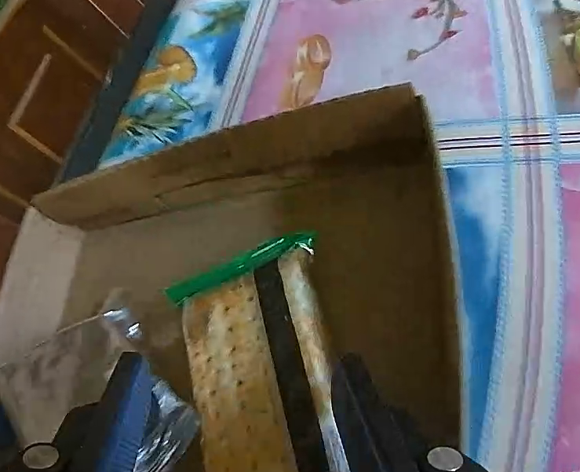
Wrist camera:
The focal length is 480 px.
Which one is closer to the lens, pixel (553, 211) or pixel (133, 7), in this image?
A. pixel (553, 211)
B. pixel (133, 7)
A
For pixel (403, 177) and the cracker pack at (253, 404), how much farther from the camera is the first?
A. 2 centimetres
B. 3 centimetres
B
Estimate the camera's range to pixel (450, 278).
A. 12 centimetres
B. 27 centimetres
A
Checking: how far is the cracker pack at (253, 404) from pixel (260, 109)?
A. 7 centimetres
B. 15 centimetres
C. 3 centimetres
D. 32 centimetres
B
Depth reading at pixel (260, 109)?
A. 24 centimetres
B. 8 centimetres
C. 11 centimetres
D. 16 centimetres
A
